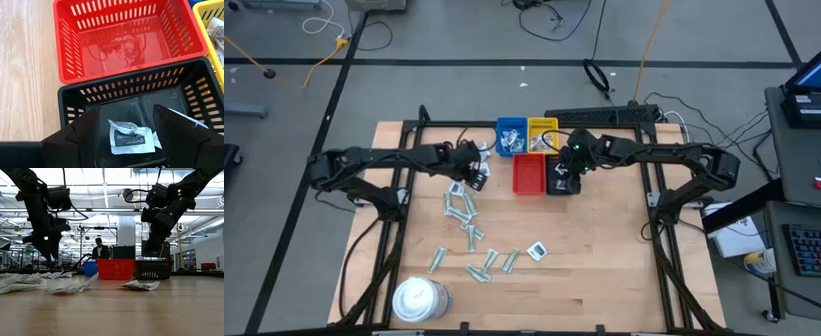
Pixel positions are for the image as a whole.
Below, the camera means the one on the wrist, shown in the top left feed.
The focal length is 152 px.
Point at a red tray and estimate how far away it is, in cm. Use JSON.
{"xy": [67, 42], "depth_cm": 18.5}
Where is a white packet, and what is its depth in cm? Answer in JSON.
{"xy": [131, 137], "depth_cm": 17.1}
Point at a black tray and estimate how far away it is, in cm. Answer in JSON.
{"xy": [79, 101], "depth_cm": 17.8}
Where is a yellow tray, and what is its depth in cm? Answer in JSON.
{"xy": [223, 80], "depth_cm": 13.9}
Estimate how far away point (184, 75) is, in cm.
17.2
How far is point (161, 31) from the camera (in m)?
0.219
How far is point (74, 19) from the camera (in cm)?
20.8
